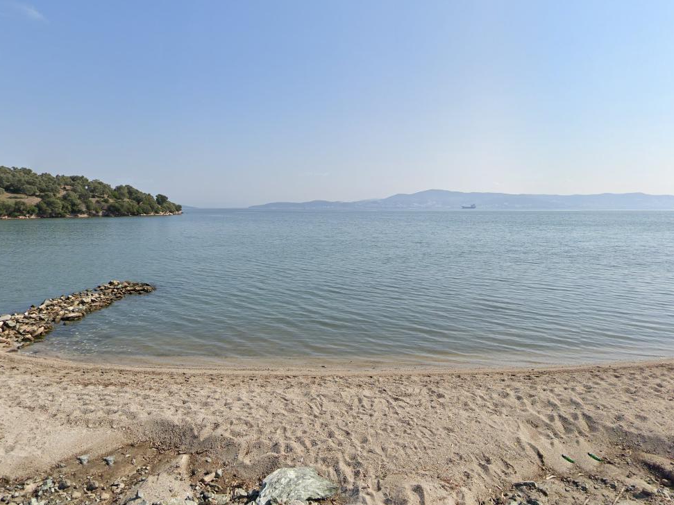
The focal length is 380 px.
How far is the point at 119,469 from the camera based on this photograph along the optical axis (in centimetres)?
661

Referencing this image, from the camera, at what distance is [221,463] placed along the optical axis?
7046 millimetres

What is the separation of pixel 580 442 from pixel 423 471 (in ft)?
12.0

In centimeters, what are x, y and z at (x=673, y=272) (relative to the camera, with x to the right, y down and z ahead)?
(2573, 159, 3254)

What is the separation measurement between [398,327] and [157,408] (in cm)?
1110

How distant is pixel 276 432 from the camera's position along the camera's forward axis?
8.12m

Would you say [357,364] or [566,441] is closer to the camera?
[566,441]

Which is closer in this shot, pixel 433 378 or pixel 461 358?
pixel 433 378

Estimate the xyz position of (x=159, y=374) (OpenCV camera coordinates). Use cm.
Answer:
(-571, 393, 1187)

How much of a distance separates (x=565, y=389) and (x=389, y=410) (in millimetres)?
5268

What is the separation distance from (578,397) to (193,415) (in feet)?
31.8

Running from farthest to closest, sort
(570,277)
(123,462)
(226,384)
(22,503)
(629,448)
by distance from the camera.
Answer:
(570,277) > (226,384) > (629,448) > (123,462) > (22,503)

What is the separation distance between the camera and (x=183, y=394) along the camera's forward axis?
1001 centimetres

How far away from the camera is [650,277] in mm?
30343

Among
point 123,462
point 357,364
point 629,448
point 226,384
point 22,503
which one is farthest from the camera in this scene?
point 357,364

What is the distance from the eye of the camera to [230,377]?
468 inches

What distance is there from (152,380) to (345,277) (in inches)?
743

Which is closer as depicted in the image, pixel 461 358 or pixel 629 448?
pixel 629 448

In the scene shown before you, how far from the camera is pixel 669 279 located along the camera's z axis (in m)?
29.8

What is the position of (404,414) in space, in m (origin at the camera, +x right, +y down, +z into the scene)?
(1.52, 3.79, 9.27)

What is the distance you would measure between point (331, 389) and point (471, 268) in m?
25.9

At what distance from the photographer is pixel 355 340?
16.0m

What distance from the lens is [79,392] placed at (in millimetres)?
9670
